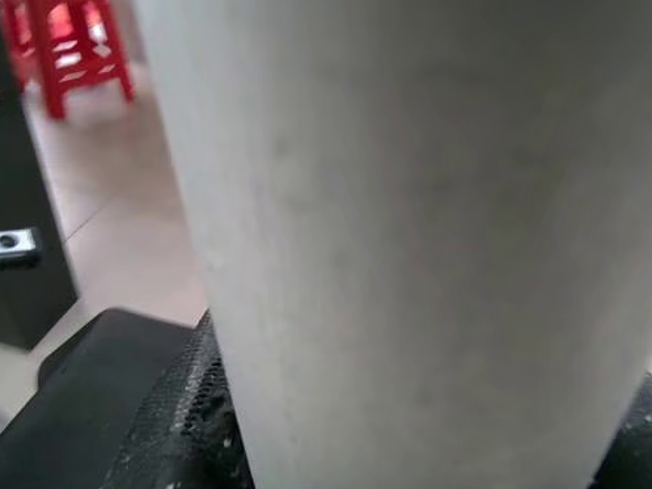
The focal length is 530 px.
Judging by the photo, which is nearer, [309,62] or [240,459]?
[309,62]

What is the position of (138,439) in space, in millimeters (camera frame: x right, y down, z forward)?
(-22, 23, 63)

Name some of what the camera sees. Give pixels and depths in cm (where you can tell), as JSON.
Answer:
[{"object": "leg", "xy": [444, 205], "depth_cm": 4.5}, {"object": "red stool", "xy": [58, 21]}]

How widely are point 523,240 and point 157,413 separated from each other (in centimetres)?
4.7

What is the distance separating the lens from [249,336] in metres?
0.06

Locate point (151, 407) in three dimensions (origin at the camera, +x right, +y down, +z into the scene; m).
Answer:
(-0.022, 0.020, 0.066)

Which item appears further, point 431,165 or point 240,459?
point 240,459

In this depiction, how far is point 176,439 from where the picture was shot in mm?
62

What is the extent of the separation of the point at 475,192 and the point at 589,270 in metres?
0.01

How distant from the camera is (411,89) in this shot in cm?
4.1

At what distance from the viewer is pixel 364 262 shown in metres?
0.05

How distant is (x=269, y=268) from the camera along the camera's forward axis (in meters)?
0.05

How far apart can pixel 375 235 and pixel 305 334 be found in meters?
0.01

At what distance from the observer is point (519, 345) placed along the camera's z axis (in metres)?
0.05

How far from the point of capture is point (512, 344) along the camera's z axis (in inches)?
2.07

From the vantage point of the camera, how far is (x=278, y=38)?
4.1cm

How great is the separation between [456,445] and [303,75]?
0.142ft
